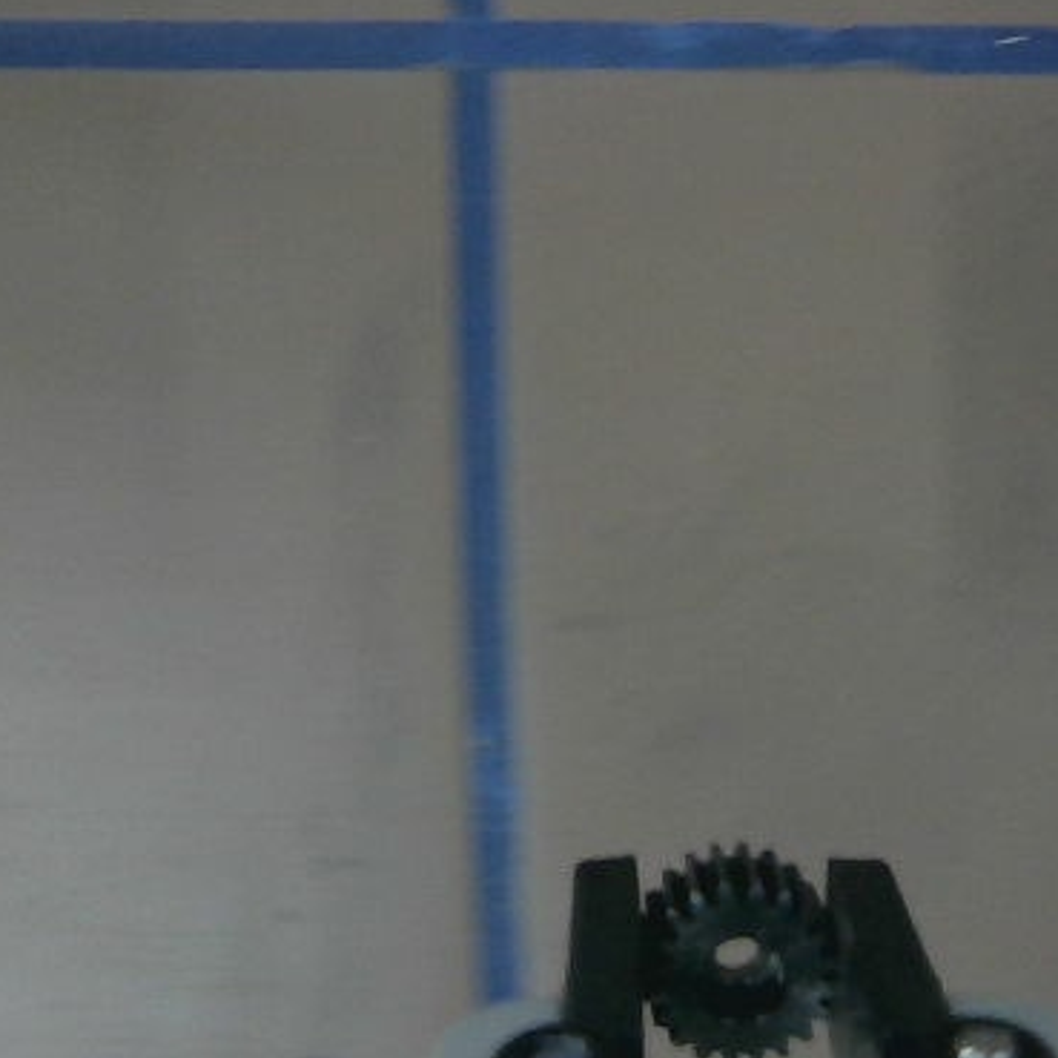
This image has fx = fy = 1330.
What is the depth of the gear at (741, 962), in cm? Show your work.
Real size ≈ 2.2 cm
Edges: (737, 846), (745, 1052)
Size in pixels = √((745 − 737)² + (1052 − 846)²) = 206 px
Distance from the camera = focal length × real size ÷ size in pixels = 1330 × 2.2 ÷ 206 = 14.2 cm
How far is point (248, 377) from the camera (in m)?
0.270
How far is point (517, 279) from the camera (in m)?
0.269
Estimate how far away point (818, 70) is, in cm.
26.7
